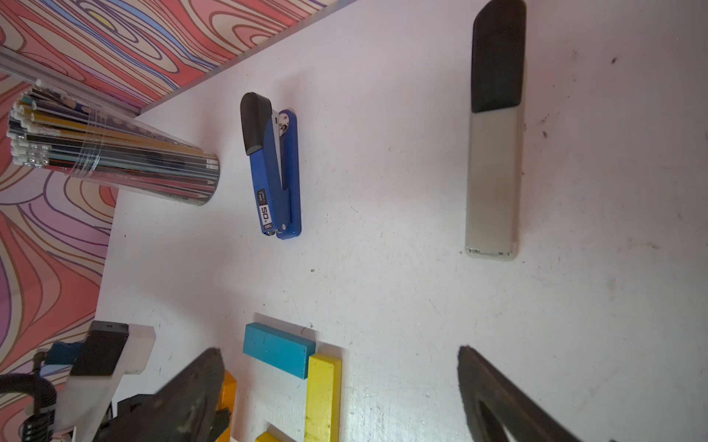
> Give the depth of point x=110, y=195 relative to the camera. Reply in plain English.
Relative to the camera, point x=110, y=195 sits at a depth of 24.6 inches.
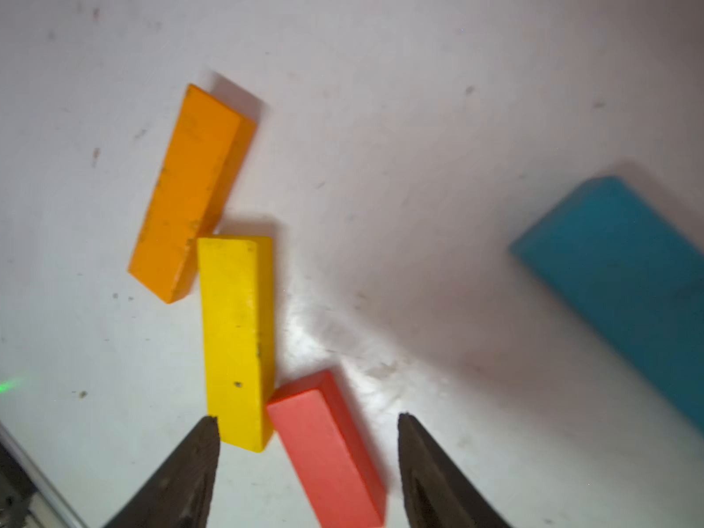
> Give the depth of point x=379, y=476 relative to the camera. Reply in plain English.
Relative to the camera, point x=379, y=476 sits at a depth of 5.3 inches.
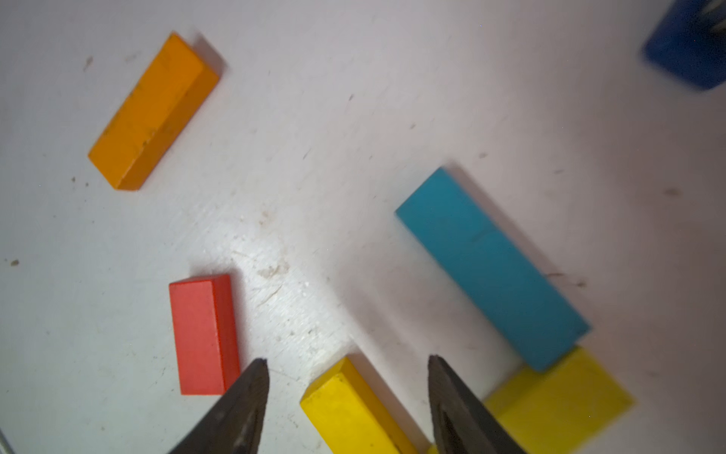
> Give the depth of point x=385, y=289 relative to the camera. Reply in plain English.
Relative to the camera, point x=385, y=289 sits at a depth of 5.3 inches.
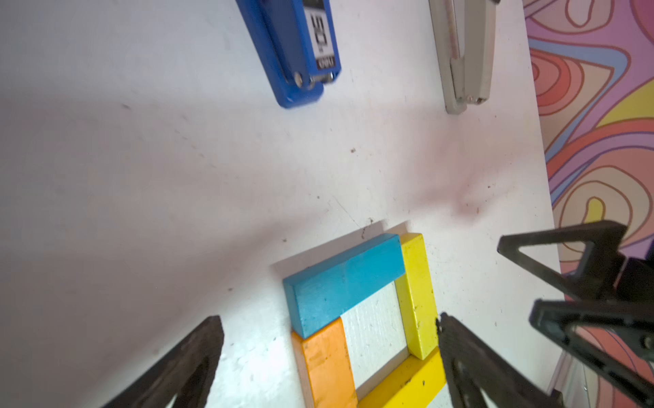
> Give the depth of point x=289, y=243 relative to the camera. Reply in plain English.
Relative to the camera, point x=289, y=243 sits at a depth of 5.3 inches.
